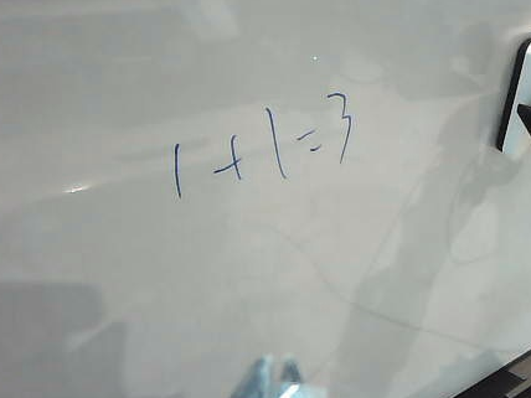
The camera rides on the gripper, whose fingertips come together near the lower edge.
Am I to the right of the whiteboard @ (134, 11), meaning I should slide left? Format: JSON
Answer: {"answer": true}
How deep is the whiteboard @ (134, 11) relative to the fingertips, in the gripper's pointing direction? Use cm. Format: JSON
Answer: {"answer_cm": 25.2}
